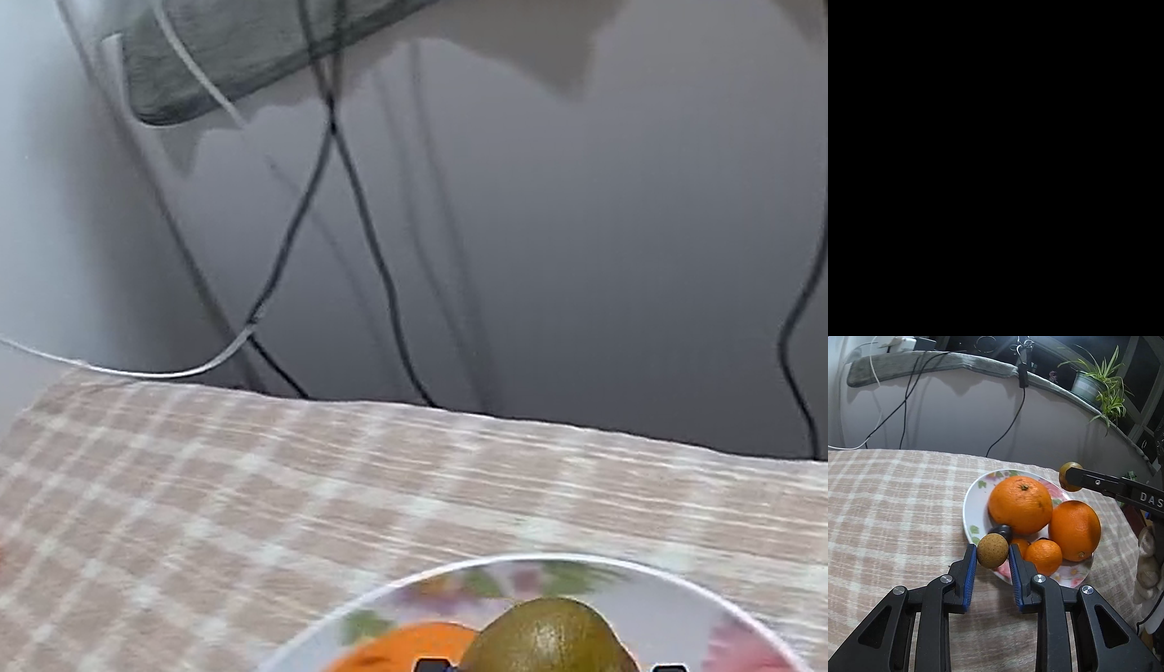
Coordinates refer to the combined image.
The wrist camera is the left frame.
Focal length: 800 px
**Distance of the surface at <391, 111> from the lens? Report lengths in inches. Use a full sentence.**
The surface at <391, 111> appears at a camera distance of 17.3 inches.

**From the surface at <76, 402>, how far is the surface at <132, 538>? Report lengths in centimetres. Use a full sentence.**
Taking depth into account, the surface at <76, 402> and the surface at <132, 538> are 17.3 centimetres apart.

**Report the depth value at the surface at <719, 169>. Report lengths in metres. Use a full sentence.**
The depth of the surface at <719, 169> is 0.352 metres.

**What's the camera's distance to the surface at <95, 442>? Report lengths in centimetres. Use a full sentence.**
The surface at <95, 442> lies at roughly 43.0 centimetres from the camera.

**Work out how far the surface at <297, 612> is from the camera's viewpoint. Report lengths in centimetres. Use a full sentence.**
From where the picture was taken, the surface at <297, 612> is about 26.9 centimetres away.

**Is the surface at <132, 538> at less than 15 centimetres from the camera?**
no

